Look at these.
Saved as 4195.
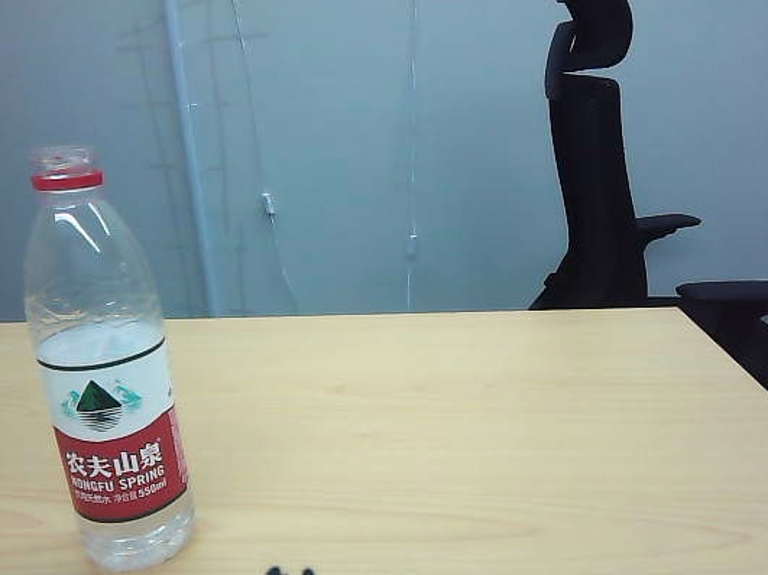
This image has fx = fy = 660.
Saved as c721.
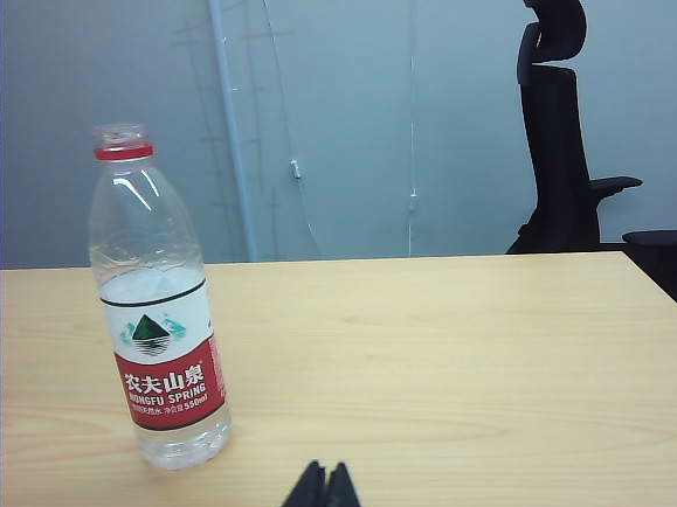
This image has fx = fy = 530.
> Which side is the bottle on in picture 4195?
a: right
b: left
b
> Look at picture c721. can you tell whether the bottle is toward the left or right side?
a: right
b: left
b
